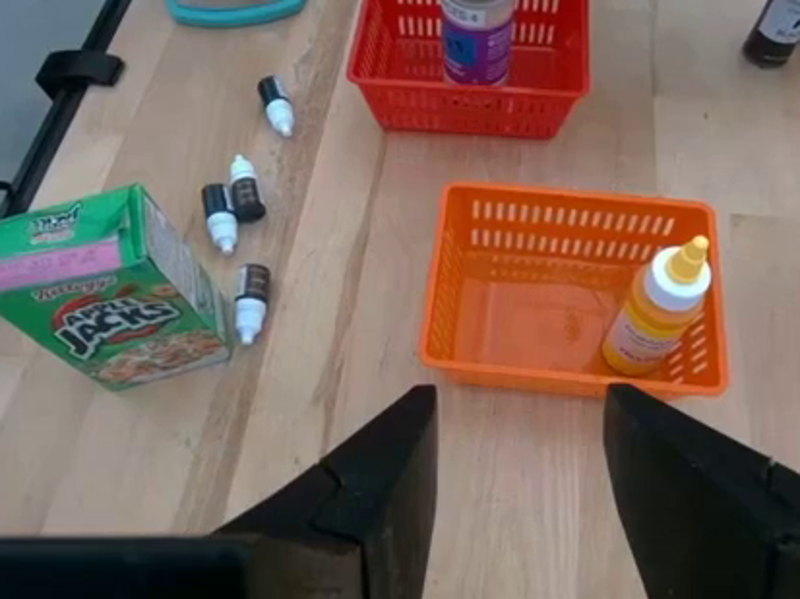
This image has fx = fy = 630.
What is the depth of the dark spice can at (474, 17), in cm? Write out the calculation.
Actual span ≈ 4.5 cm
Opposite edges: (442, 17), (514, 17)
Span in the image = 514 − 442 = 72 px
Depth = focal length × actual span ÷ span in the image = 630 × 4.5 ÷ 72 = 39.4 cm
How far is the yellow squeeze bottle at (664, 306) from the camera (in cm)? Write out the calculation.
Actual span ≈ 3.3 cm
Opposite edges: (630, 289), (694, 321)
Span in the image = √((694 − 630)² + (321 − 289)²) = 72 px
Depth = focal length × actual span ÷ span in the image = 630 × 3.3 ÷ 72 = 28.9 cm
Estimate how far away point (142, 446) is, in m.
0.35
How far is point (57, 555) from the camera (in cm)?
3.5
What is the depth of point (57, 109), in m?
0.46
